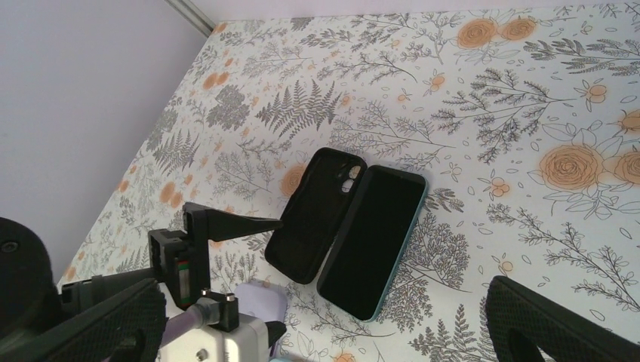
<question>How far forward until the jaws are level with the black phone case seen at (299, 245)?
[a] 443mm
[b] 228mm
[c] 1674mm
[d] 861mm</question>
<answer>b</answer>
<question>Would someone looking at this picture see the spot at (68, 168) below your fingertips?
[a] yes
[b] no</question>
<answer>b</answer>
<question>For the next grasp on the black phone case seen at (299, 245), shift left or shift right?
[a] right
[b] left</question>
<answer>b</answer>
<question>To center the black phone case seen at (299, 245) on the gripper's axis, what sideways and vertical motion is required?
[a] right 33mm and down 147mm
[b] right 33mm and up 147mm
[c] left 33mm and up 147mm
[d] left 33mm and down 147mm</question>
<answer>d</answer>
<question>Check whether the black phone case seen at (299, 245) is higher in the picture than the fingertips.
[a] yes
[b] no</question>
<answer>a</answer>
